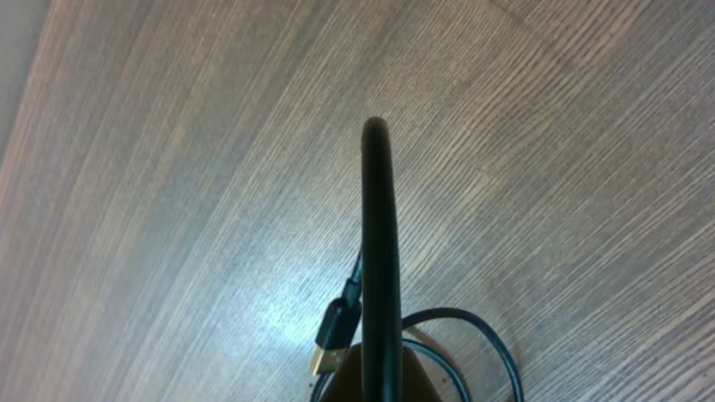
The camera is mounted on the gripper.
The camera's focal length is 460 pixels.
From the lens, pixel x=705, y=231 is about 223 mm away.
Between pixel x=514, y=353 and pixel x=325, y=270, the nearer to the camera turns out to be pixel x=514, y=353.
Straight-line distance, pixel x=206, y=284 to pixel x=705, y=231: 341 mm.
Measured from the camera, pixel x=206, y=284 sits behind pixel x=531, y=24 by 133 mm.
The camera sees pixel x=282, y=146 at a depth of 324 mm.
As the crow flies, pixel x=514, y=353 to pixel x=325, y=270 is 136 mm.
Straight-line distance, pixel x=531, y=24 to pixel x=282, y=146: 178 mm.
